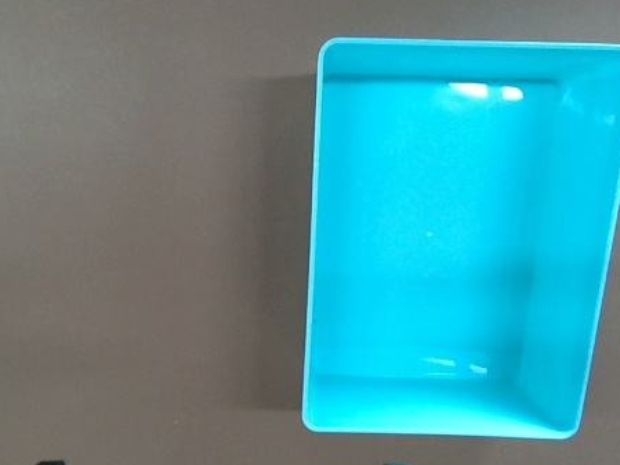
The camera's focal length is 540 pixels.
Input: What's the camera depth reading for the bin (centimetres)?
Output: 46.1
Input: Please work out how wide the bin is. Use centimetres.
Output: 25.4
